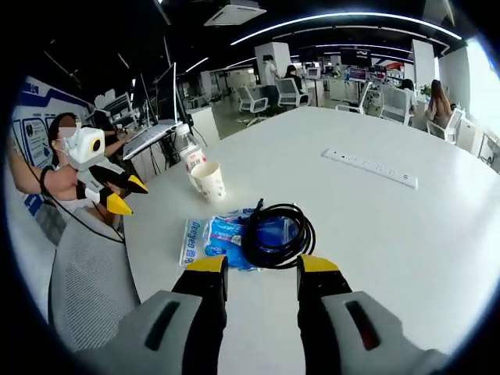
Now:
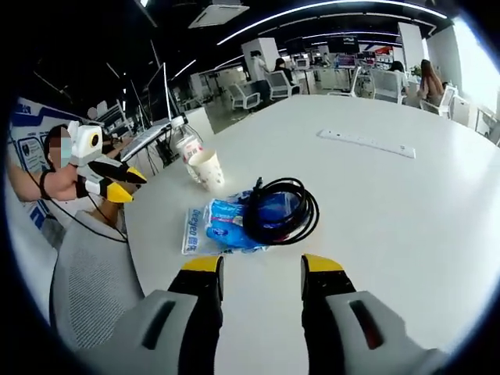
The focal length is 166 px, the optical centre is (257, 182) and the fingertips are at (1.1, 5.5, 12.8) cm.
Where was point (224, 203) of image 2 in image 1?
[224, 222]
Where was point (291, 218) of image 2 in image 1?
[288, 246]
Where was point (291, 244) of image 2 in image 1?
[287, 269]
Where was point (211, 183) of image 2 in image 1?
[212, 196]
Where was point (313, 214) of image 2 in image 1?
[310, 242]
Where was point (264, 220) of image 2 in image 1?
[262, 243]
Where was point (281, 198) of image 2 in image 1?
[280, 223]
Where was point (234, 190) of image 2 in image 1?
[235, 206]
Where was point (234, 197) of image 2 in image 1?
[234, 214]
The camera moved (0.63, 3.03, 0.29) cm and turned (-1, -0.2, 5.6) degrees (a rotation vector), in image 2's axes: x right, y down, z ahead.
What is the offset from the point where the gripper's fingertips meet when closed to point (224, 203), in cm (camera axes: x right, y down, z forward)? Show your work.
Same point in image 1: (224, 222)
Lens distortion: small
Without the rotation = (224, 222) rotated by (1, 0.2, -5.6) degrees = (229, 222)
Shift in y = 222 - 203 = 19 px
Pixels from centre = 222 - 182 = 40 px
Depth = (focal length * move down - pixels from centre * move ahead) / shift = (166 * 3.03 - 40 * 0.29) / 19 = (502.98 - 11.6) / 19 = 491.38 / 19 = 25.9 cm
Right of the camera = (x - centre x) * depth / focal length = (224 - 257) * 25.9 / 166 = -5.1 cm
Down from the camera = (y - centre y) * depth / focal length = (203 - 182) * 25.9 / 166 = 3.3 cm
Offset = (right, down, depth) - fingertips = (-5.1, 3.3, 25.9) - (1.1, 5.5, 12.8) = (-6.2, -2.2, 13.1) cm
Would the fingertips close on that exact spot? no
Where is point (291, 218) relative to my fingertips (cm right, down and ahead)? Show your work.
Same point in image 1: (288, 246)
Lens distortion: too large to triangulate
Estimated depth ~ 20.3 cm
Right of the camera = (x - centre x) * depth / focal length = (291 - 257) * 20.3 / 166 = 4.2 cm
Down from the camera = (y - centre y) * depth / focal length = (218 - 182) * 20.3 / 166 = 4.4 cm
Offset = (right, down, depth) - fingertips = (4.2, 4.4, 20.3) - (1.1, 5.5, 12.8) = (3.1, -1.1, 7.5) cm
Would the fingertips close on that exact spot? no
